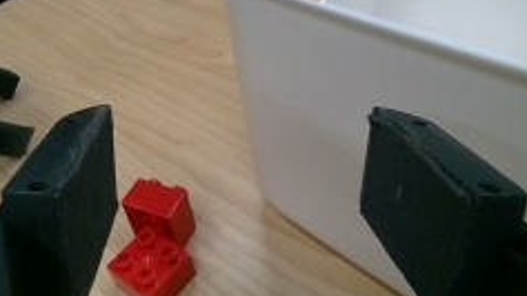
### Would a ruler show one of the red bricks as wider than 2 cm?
Yep.

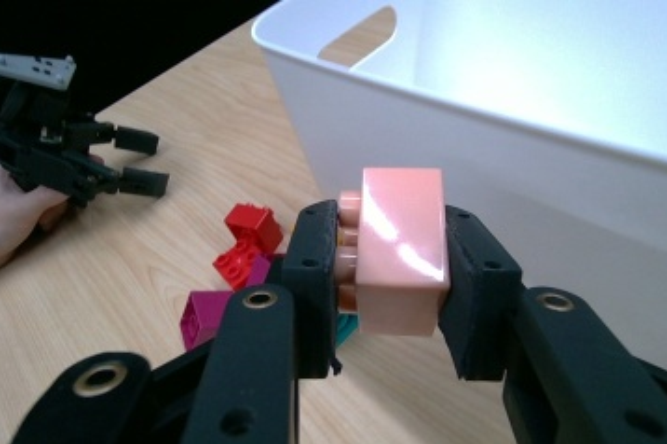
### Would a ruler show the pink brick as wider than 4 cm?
Nope.

